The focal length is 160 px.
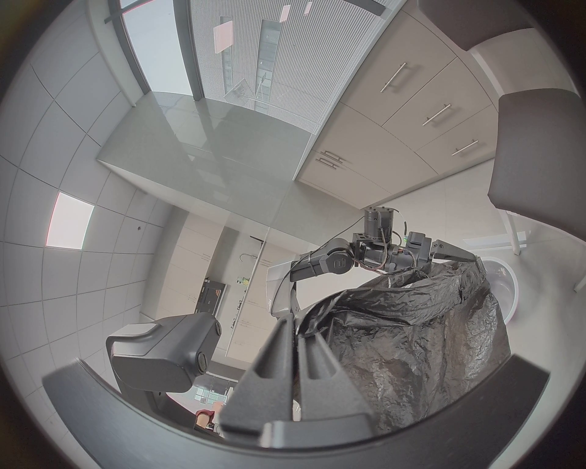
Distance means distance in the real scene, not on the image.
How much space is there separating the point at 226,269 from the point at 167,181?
2.098m

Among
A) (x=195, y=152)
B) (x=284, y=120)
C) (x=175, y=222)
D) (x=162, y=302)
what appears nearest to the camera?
(x=195, y=152)

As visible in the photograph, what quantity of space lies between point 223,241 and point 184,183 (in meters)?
1.929

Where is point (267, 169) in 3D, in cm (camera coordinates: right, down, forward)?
(-21.5, -54.2, 125.0)

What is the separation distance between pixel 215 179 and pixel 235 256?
2004 millimetres

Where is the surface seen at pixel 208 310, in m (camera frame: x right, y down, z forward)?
(-1.574, 1.405, 2.557)

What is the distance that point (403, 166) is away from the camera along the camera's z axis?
73.4 cm

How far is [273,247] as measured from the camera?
271.4 cm

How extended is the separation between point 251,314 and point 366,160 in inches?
104.22

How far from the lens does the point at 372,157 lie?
2.530 ft

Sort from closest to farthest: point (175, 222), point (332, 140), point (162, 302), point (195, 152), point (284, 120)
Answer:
point (332, 140) → point (195, 152) → point (284, 120) → point (162, 302) → point (175, 222)

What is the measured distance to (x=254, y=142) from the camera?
125.2 centimetres

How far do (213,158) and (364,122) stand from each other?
3.776ft

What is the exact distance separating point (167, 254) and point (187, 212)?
90.2 centimetres

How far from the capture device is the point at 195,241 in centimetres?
252.7

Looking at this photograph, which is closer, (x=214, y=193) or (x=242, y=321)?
(x=214, y=193)

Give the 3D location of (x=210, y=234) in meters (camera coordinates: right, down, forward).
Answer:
(-1.473, 0.001, 2.601)

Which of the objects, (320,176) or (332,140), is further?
(320,176)

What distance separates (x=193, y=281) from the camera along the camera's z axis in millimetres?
2430

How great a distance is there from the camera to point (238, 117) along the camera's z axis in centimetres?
124.9

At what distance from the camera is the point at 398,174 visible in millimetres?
803

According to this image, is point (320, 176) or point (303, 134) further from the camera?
point (303, 134)

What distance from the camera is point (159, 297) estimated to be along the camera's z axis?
231.9 centimetres
